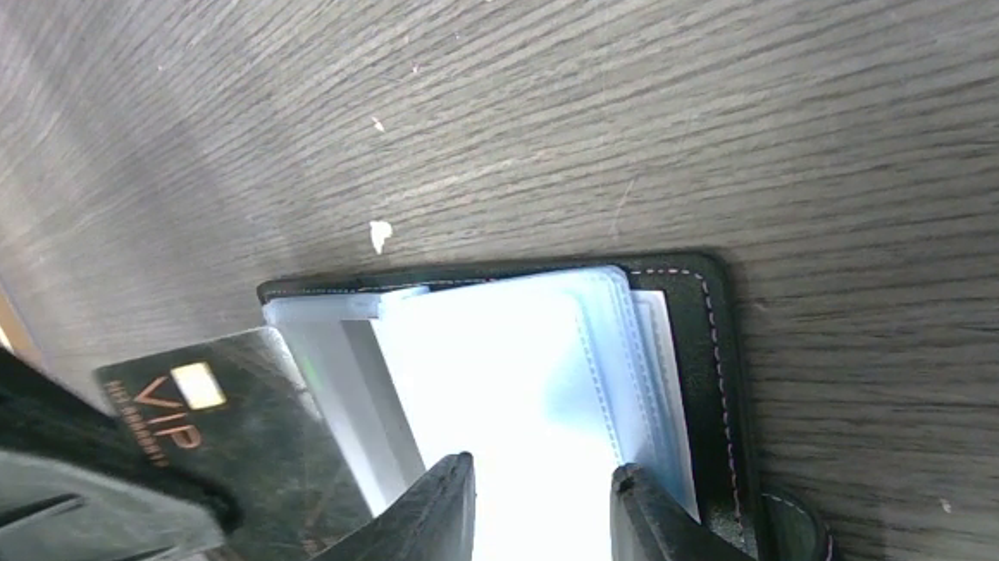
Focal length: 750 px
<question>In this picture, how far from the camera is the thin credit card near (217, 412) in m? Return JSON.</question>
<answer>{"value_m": 0.176}</answer>
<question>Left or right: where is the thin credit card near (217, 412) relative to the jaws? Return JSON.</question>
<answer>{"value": "left"}</answer>
